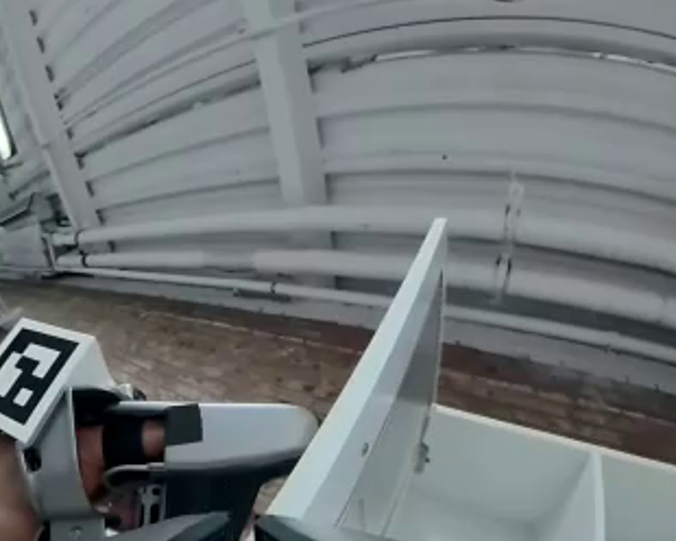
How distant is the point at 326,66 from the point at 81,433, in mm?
About 1499 mm apart.
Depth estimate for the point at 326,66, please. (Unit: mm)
Depth: 1308 mm.
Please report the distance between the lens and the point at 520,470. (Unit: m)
Approximately 0.475 m.
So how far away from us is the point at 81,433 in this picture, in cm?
The depth is 10.9 cm.
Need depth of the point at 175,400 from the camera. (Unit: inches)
Roughly 36.9 in from the viewpoint.
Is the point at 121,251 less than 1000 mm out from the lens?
no
